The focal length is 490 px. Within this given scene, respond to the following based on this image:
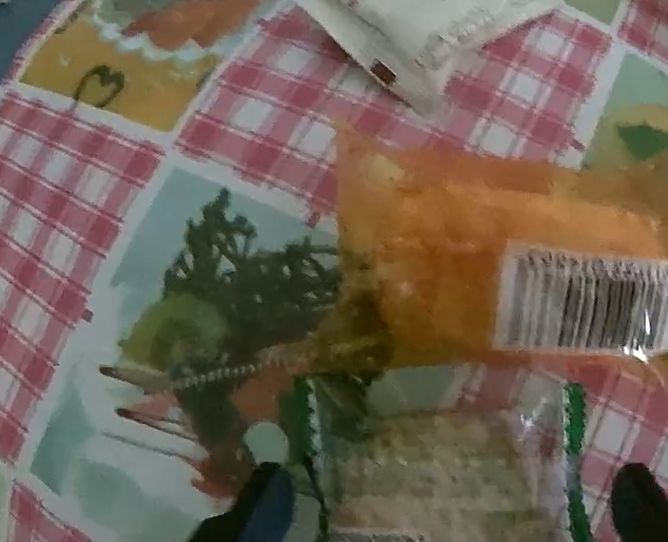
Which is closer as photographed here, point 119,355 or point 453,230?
point 453,230

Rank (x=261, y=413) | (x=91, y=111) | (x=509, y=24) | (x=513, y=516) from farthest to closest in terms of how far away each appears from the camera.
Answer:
1. (x=91, y=111)
2. (x=509, y=24)
3. (x=261, y=413)
4. (x=513, y=516)

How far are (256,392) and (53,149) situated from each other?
0.14 metres

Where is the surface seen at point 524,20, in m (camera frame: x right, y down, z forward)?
(0.069, -0.104, 0.167)

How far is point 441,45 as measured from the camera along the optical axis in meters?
0.15

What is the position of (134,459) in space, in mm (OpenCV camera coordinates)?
(-71, 60, 147)

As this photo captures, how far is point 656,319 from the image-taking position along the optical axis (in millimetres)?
105

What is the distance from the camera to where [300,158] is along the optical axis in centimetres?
16.6

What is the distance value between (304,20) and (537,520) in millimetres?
195

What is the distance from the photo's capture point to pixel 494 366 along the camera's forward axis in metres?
0.11

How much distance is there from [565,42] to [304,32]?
0.345 feet

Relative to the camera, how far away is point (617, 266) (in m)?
0.10

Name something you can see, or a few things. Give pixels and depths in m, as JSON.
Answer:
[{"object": "white sachet", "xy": [436, 5], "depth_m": 0.162}, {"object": "checked tablecloth", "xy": [57, 179], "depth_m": 0.181}, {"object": "orange packet", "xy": [507, 242], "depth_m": 0.107}]

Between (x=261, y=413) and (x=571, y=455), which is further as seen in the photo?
(x=261, y=413)

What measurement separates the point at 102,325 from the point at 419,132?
13.0 centimetres

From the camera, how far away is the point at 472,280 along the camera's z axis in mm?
109

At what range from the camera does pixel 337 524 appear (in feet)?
0.34

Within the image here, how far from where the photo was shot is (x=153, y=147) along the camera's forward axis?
0.579 ft
